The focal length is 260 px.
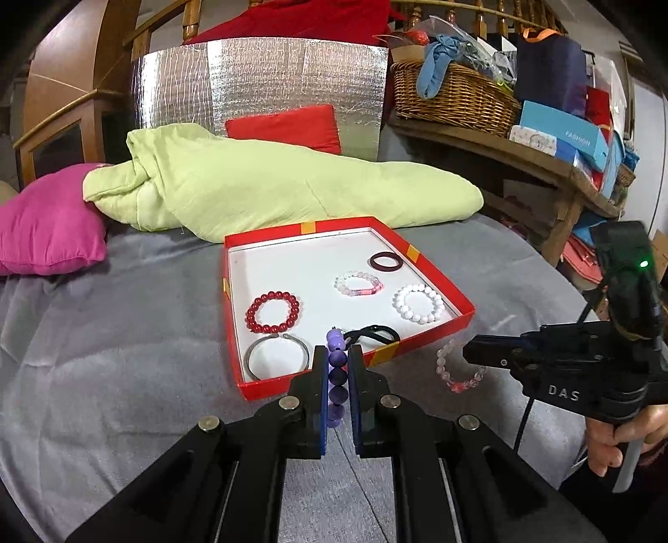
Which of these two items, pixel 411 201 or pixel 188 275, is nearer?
pixel 188 275

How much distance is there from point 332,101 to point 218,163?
723 mm

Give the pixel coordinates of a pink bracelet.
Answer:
[457,372]

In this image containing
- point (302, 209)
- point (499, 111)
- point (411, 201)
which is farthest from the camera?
point (499, 111)

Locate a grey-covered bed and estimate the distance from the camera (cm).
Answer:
(125, 343), 23.0 cm

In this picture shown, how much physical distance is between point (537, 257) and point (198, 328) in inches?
27.61

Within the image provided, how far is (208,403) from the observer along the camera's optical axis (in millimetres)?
195

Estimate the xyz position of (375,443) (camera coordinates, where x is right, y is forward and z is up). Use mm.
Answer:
(13, 66, -47)

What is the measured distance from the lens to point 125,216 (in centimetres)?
33.0

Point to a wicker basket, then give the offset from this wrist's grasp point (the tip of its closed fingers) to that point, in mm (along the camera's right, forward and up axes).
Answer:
(451,100), offset (366, 447, 610)

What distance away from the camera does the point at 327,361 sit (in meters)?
0.109

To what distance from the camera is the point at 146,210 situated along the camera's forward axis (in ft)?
1.106

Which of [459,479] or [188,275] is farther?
[188,275]

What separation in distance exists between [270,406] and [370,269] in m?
0.303

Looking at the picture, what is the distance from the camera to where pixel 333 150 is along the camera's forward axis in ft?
2.820

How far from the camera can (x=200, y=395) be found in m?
0.199

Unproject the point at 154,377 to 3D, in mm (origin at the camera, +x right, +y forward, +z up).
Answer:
(-183, 203, -94)

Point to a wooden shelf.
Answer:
(543, 163)

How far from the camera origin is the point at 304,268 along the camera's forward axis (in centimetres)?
36.0

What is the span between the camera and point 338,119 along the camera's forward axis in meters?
0.874

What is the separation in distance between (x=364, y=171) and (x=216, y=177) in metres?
0.282
